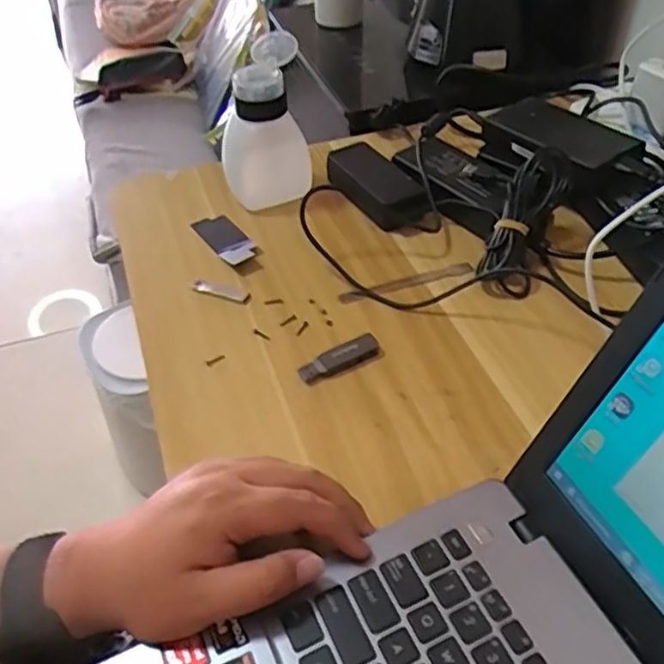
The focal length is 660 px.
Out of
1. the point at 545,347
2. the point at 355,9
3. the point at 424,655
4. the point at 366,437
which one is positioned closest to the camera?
the point at 424,655

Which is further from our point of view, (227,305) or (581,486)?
(227,305)

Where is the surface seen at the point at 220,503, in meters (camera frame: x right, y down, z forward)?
(-0.056, 0.086, 0.334)

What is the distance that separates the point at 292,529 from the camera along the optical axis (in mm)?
339

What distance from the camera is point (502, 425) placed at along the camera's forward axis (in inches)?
17.14

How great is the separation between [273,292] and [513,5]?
1.475 feet

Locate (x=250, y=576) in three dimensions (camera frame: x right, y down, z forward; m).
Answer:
(-0.040, 0.119, 0.323)

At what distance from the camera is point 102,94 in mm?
1395

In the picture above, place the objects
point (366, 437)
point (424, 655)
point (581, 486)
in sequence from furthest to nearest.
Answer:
1. point (366, 437)
2. point (581, 486)
3. point (424, 655)

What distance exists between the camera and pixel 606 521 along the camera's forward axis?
0.342 metres

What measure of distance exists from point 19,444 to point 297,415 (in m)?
1.216

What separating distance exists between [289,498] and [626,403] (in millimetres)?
176

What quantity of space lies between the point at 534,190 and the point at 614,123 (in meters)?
0.168

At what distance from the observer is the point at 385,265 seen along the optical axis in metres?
0.555

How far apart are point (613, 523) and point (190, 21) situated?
1464 millimetres

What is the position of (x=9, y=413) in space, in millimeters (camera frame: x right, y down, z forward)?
(-704, 177, 1453)

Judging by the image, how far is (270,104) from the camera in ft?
1.820

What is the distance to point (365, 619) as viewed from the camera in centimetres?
33.5

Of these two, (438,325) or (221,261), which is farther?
(221,261)

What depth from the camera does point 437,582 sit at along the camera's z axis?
0.345 m

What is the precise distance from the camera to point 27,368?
1449 millimetres

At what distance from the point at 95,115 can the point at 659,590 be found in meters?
1.366

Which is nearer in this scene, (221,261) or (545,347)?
(545,347)
